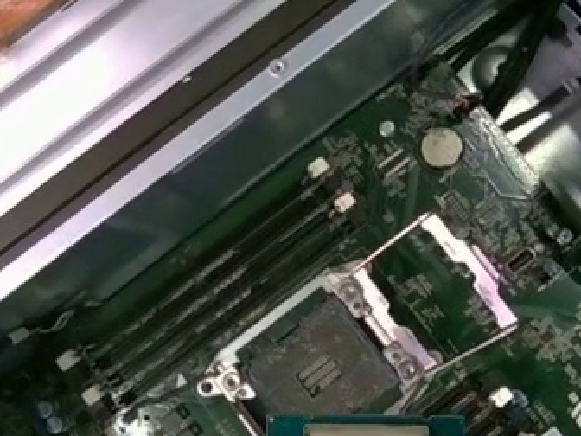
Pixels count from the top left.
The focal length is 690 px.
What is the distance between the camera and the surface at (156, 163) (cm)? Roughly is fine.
19 cm from the camera.

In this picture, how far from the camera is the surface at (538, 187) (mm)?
330 mm from the camera.

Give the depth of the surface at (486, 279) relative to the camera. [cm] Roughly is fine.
It's about 32 cm away.

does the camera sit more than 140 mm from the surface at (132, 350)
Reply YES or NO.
YES.

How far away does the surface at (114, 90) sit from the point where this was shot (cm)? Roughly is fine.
Looks like 37 cm.

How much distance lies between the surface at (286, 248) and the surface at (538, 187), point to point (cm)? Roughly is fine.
I'd say 13 cm.

